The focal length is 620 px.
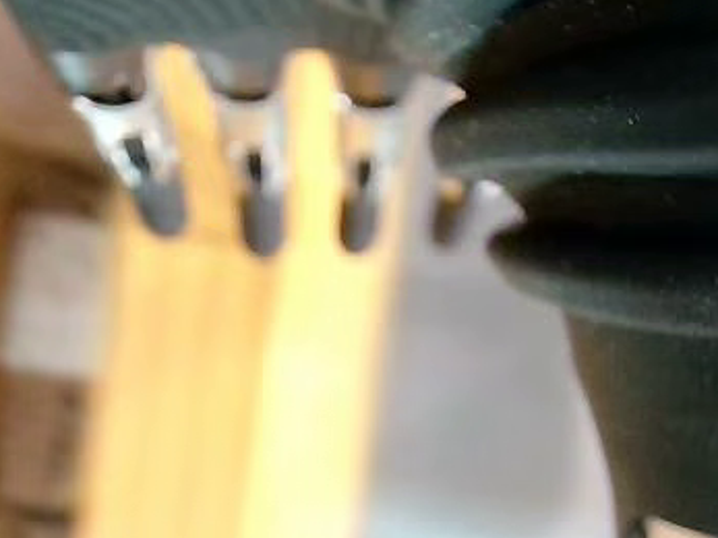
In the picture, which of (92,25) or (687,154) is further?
(92,25)

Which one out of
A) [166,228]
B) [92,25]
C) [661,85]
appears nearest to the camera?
[661,85]

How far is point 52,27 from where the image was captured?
0.091m

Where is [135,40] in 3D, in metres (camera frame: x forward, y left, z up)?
(0.093, 0.032, 0.032)

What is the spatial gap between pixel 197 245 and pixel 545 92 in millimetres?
127

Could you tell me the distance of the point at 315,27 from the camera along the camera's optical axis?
0.295 ft

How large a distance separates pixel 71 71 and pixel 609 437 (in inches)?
3.82

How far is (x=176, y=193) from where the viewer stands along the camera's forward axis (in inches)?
5.29

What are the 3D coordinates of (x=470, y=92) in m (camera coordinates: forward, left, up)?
(0.078, -0.012, 0.019)

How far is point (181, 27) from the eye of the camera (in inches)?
3.53

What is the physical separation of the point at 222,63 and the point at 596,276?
62mm

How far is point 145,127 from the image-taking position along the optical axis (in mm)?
120

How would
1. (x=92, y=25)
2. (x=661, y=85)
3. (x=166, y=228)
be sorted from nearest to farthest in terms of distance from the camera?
1. (x=661, y=85)
2. (x=92, y=25)
3. (x=166, y=228)

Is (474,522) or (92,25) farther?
(474,522)

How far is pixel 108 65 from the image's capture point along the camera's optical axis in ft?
0.336

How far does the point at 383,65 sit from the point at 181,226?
62 mm

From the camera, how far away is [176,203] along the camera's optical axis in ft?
0.445

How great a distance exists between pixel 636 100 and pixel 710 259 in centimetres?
1.6

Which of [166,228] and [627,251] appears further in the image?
[166,228]

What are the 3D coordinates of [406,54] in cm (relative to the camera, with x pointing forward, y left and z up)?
(8.2, -0.5, 2.5)

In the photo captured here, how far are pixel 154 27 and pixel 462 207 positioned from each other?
2.37 inches

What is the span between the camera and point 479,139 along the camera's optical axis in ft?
0.246

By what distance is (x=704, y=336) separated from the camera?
6.8 centimetres
